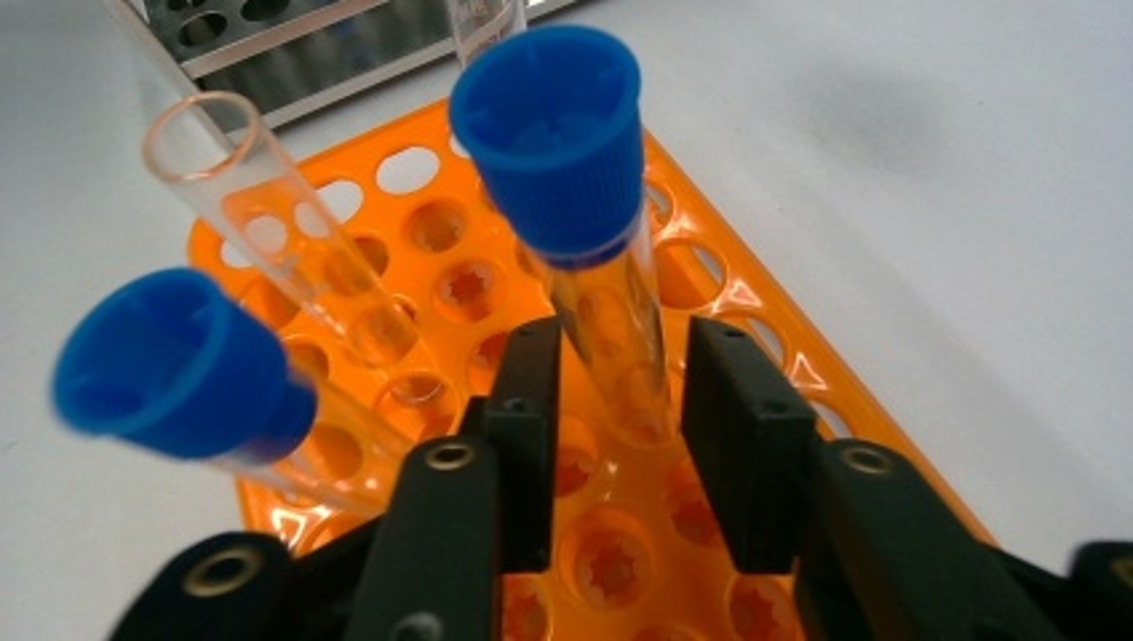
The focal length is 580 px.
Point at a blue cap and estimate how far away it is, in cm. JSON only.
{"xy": [175, 380], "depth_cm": 5.0}
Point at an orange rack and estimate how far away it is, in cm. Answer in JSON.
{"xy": [642, 583], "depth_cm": 10.6}
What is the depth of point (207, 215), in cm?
7.7
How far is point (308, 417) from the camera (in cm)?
6.5
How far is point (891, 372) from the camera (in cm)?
16.8
